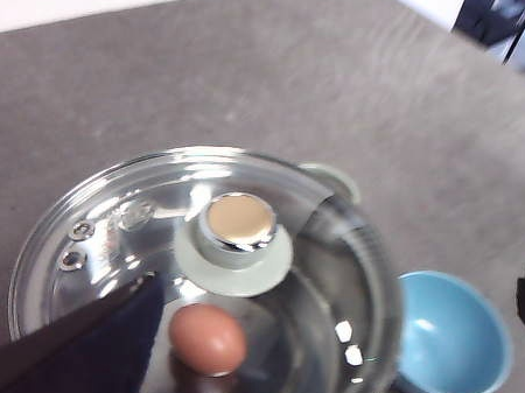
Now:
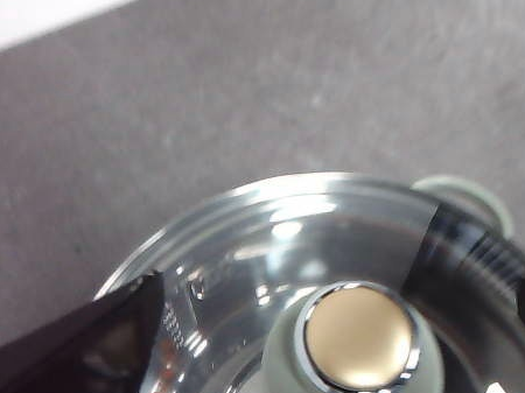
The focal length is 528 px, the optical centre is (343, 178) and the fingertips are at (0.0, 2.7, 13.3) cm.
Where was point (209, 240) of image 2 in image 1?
[140, 185]
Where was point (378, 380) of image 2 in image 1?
[248, 242]
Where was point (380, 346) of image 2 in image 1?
[252, 229]
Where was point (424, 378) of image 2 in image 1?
[277, 256]
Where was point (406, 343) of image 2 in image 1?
[266, 229]
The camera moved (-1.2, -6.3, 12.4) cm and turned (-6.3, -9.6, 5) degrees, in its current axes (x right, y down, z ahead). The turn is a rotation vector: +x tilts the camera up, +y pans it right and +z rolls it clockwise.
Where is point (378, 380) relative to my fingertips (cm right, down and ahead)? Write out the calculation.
Match in image 1: (248, 242)
Lens distortion: small
With the camera's turn undone = (248, 242) rotated by (6.3, 9.6, -5) degrees = (341, 187)
Disparity in y = 187 - 380 = -193 px
Pixels from centre = 187 - 178 = 9 px
Depth = (focal length * move down - pixels from centre * move ahead) / disparity = (528 * (-6.3) - 9 * 12.4) / (-193) = (-3326.4 - 111.6) / (-193) = -3438 / (-193) = 17.8 cm
Right of the camera = (x - centre x) * depth / focal length = (378 - 343) * 17.8 / 528 = 1.2 cm
Down from the camera = (y - centre y) * depth / focal length = (380 - 178) * 17.8 / 528 = 6.8 cm
Offset = (right, down, depth) - fingertips = (1.2, 6.8, 17.8) - (0.0, 2.7, 13.3) = (1.2, 4.1, 4.5) cm
Would closing now pinch that exact spot? no
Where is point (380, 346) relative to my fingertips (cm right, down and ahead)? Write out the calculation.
Match in image 1: (252, 229)
Lens distortion: small
With the camera's turn undone = (252, 229) rotated by (6.3, 9.6, -5) degrees = (344, 174)
Disparity in y = 174 - 346 = -172 px
Pixels from centre = 174 - 178 = -4 px
Depth = (focal length * move down - pixels from centre * move ahead) / disparity = (528 * (-6.3) - (-4) * 12.4) / (-172) = (-3326.4 - (-49.6)) / (-172) = -3276.8 / (-172) = 19.1 cm
Right of the camera = (x - centre x) * depth / focal length = (380 - 343) * 19.1 / 528 = 1.3 cm
Down from the camera = (y - centre y) * depth / focal length = (346 - 178) * 19.1 / 528 = 6.1 cm
Offset = (right, down, depth) - fingertips = (1.3, 6.1, 19.1) - (0.0, 2.7, 13.3) = (1.3, 3.4, 5.8) cm
Would closing now pinch that exact spot? no
